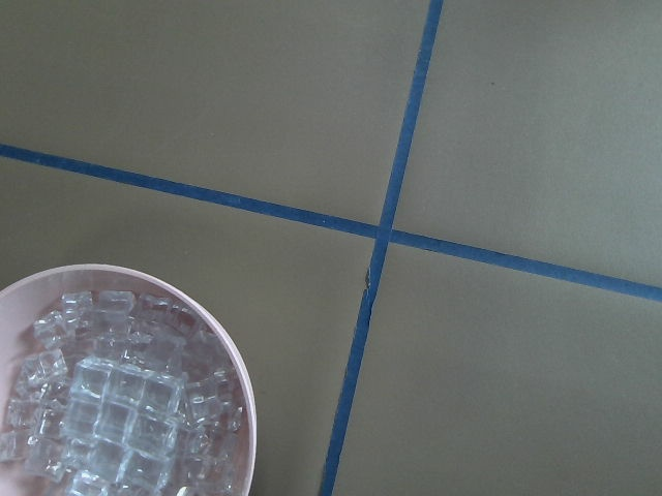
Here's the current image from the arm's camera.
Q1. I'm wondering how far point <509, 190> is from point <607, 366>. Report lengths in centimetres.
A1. 14.9 cm

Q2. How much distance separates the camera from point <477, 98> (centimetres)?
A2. 37.6 cm

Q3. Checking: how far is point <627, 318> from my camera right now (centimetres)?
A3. 35.6 cm

